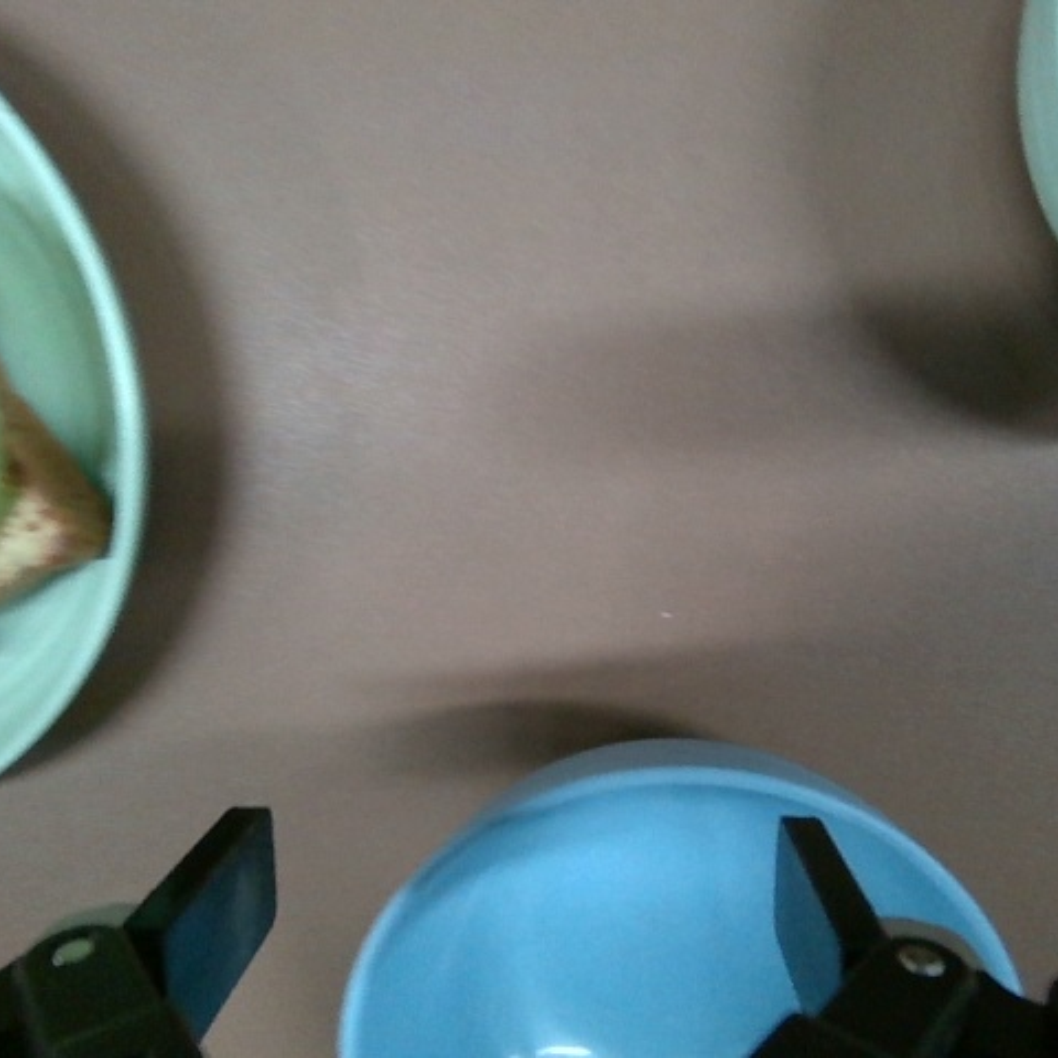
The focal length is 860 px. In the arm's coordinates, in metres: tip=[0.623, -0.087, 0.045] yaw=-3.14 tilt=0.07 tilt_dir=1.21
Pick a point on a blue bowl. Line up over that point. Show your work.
Blue bowl: pixel (671, 926)
Spot straight below the gripper: (537, 796)
Error right in the picture: about 0.031 m
Error up in the picture: about -0.036 m
Picture right, in the arm's axes = (cos(yaw), sin(yaw)) = (cos(-3.14), sin(-3.14)) = (-1.000, -0.002)
Picture up, in the arm's axes = (-sin(yaw), cos(yaw)) = (0.002, -1.000)
Move = error right * picture right + error up * picture up = 0.031 * (-1.000, -0.002) + (-0.036) * (0.002, -1.000) = (-0.031, 0.036) m
Target = tip + move = (0.623, -0.087) + (-0.031, 0.036) = (0.592, -0.051) m
Length of the move = sqrt((-0.031)^2 + 0.036^2) = 0.048 m
Lined up to begin with (within 0.02 m)? 0.048 >= 0.02, so no
